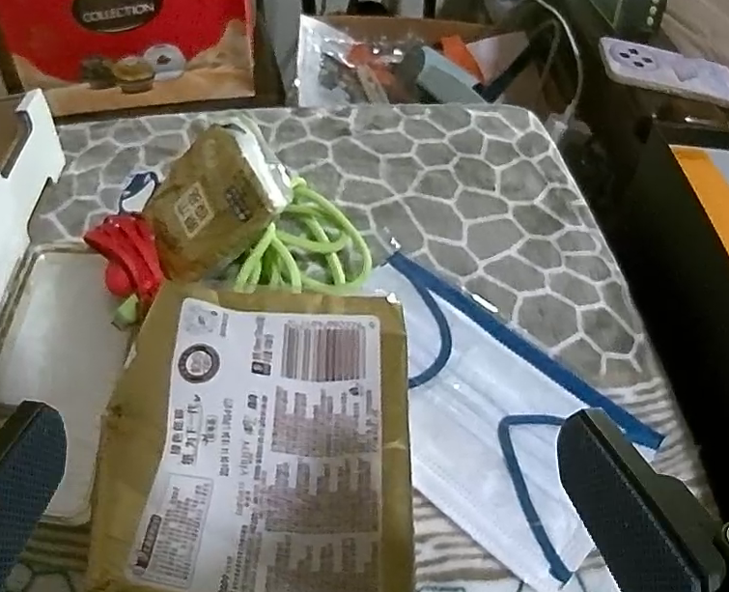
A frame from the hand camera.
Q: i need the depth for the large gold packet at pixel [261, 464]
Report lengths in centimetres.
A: The range from the camera to the large gold packet at pixel [261, 464] is 19.2 centimetres.
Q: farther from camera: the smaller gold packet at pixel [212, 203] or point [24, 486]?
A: Of the two, the smaller gold packet at pixel [212, 203] and point [24, 486], the farther is the smaller gold packet at pixel [212, 203].
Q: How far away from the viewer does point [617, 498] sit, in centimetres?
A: Looking through the camera, point [617, 498] is about 8.5 centimetres away.
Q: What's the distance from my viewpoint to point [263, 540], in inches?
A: The range from the camera to point [263, 540] is 6.9 inches.
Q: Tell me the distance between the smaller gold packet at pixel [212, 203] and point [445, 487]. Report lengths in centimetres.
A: The segment joining the smaller gold packet at pixel [212, 203] and point [445, 487] has a length of 15.8 centimetres.
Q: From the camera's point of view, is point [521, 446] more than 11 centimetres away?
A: Yes.
